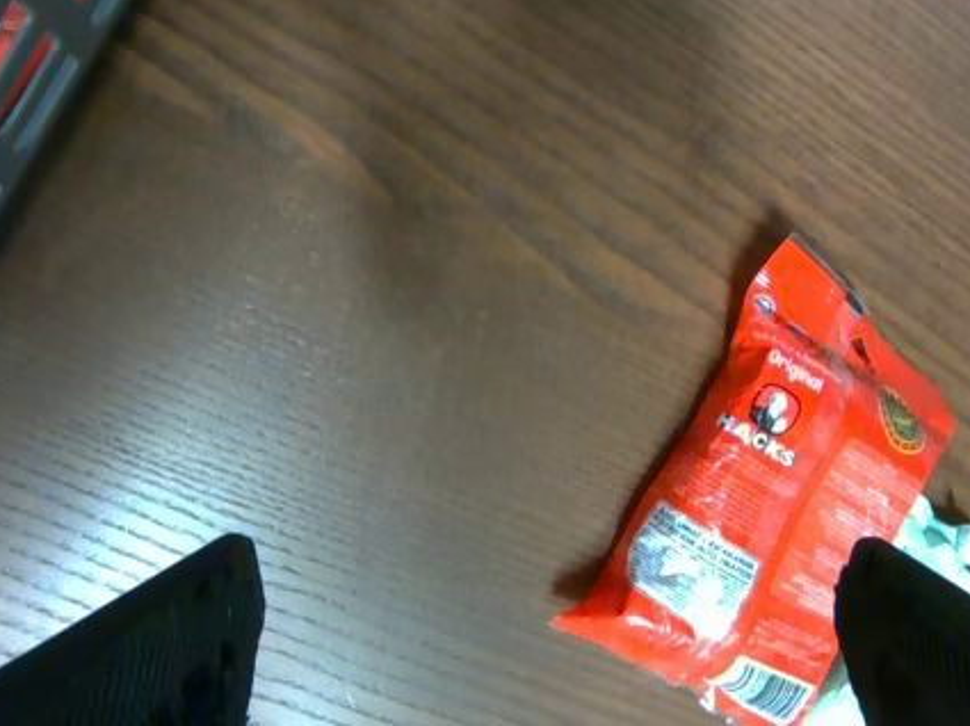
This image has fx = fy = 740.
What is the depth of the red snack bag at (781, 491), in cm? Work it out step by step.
True span ~ 15.6 cm
Edges: (672, 681), (876, 329)
Span in the image = sqrt((876 - 672)**2 + (681 - 329)**2) = 407 px
Depth = focal length * true span / span in the image = 740 * 15.6 / 407 = 28.4 cm
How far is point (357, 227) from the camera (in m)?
0.25
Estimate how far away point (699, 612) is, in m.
0.26
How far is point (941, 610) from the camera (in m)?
0.07
